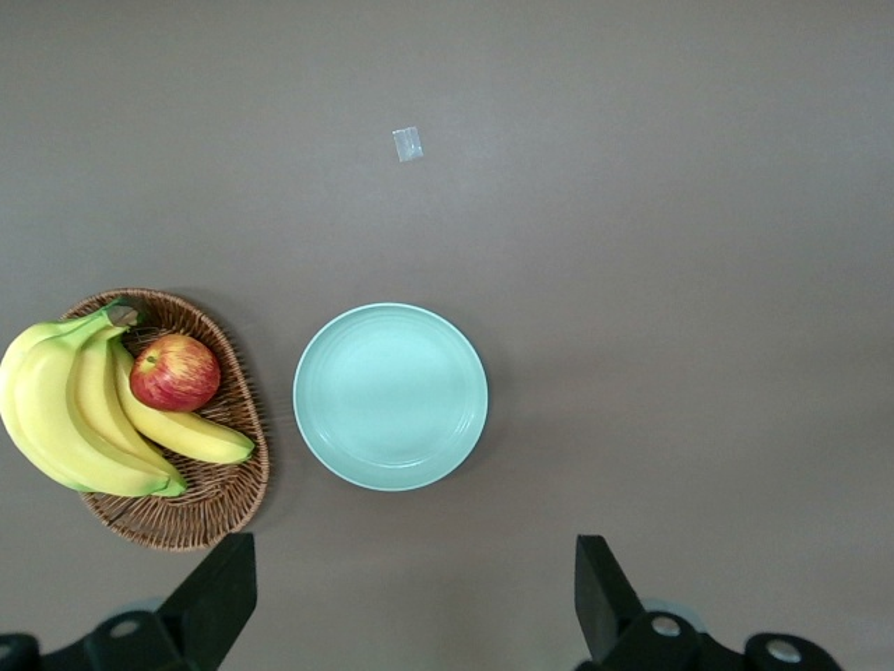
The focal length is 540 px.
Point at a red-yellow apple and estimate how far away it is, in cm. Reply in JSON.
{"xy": [175, 376], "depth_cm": 49.5}
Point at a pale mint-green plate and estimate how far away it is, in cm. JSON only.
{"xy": [389, 378], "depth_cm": 57.0}
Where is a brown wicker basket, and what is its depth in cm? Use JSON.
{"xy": [221, 496], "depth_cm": 58.4}
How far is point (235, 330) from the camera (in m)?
0.56
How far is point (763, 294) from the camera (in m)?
0.56
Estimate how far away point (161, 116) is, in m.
0.53
